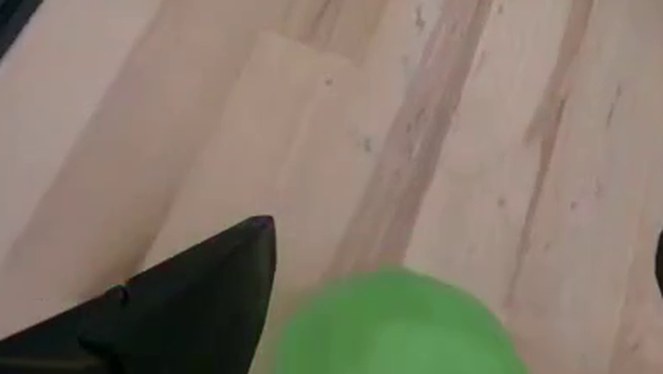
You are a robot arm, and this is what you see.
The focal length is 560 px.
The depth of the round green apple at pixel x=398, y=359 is 21 cm.
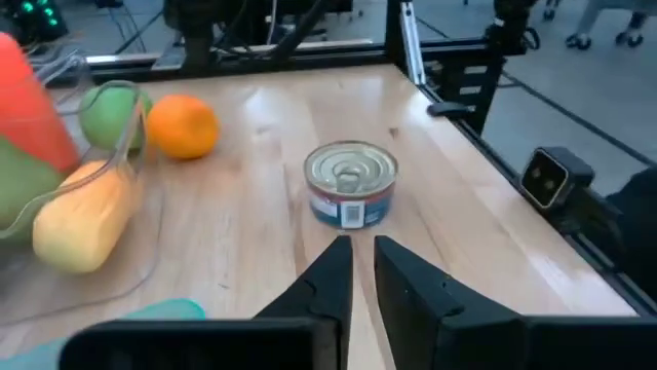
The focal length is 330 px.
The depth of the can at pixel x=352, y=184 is 29 cm.
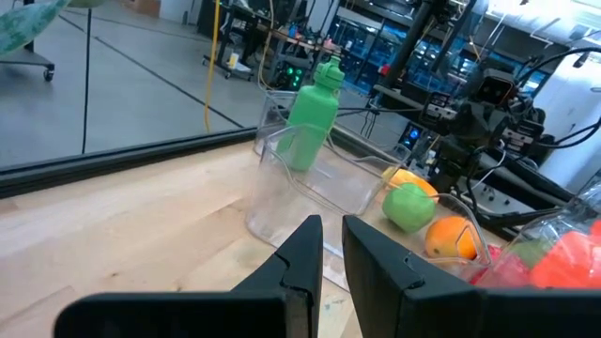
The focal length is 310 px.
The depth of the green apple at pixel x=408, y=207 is 47 cm.
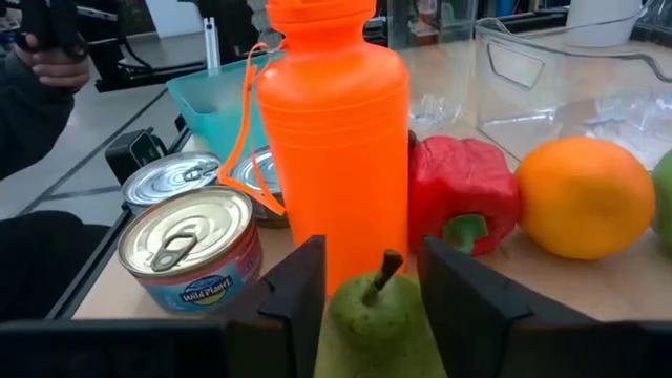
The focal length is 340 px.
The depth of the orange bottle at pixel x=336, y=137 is 14 cm.
